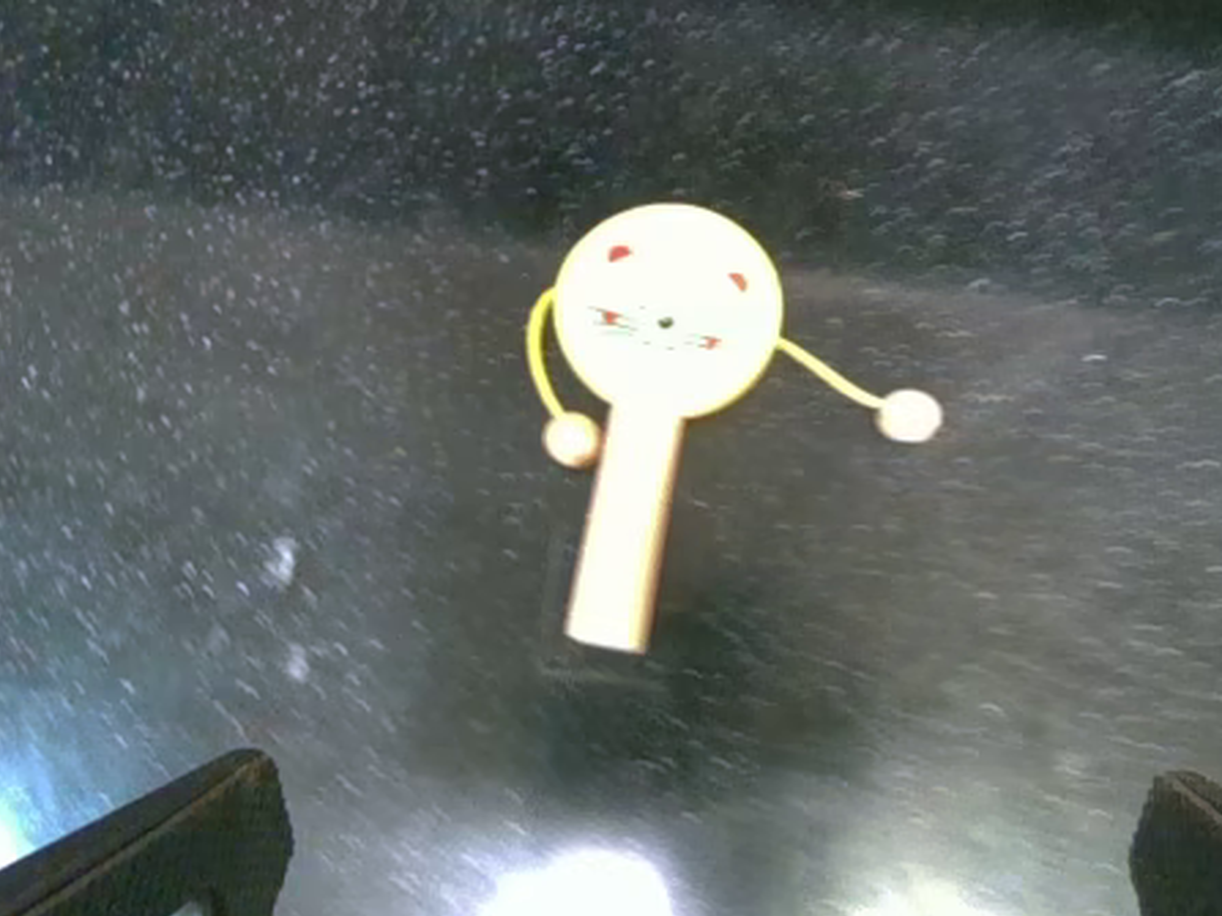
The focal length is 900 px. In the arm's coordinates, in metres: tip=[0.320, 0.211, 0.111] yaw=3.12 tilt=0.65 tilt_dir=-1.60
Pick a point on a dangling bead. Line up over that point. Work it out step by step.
Dangling bead: pixel (906, 414)
Going straight down, the gripper lands at: (712, 706)
Offset right in the image ≈ 0.043 m
Offset up in the image ≈ 0.067 m
Image right, in the arm's axes = (cos(yaw), sin(yaw)) = (cos(3.12), sin(3.12)) = (-1.000, 0.022)
Image up, in the arm's axes = (-sin(yaw), cos(yaw)) = (-0.022, -1.000)
Move = offset right × image right + offset up × image up = 0.043 × (-1.000, 0.022) + 0.067 × (-0.022, -1.000) = (-0.044, -0.066) m
New position = tip + move = (0.320, 0.211) + (-0.044, -0.066) = (0.276, 0.145) m
Distance to move = √((-0.044)² + (-0.066)²) = 0.079 m
Lined up to begin with (within 0.02 m)? 0.079 ≥ 0.02, so no
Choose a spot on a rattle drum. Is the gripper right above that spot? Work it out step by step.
Rattle drum: pixel (657, 411)
Going straight down, the gripper lands at: (712, 706)
Offset right in the image ≈ -0.013 m
Offset up in the image ≈ 0.064 m
Image right, in the arm's axes = (cos(yaw), sin(yaw)) = (cos(3.12), sin(3.12)) = (-1.000, 0.022)
Image up, in the arm's axes = (-sin(yaw), cos(yaw)) = (-0.022, -1.000)
Move = offset right × image right + offset up × image up = -0.013 × (-1.000, 0.022) + 0.064 × (-0.022, -1.000) = (0.012, -0.064) m
New position = tip + move = (0.320, 0.211) + (0.012, -0.064) = (0.332, 0.147) m
Distance to move = √(0.012² + (-0.064)²) = 0.065 m
Lined up (within 0.02 m)? 0.065 ≥ 0.02, so no
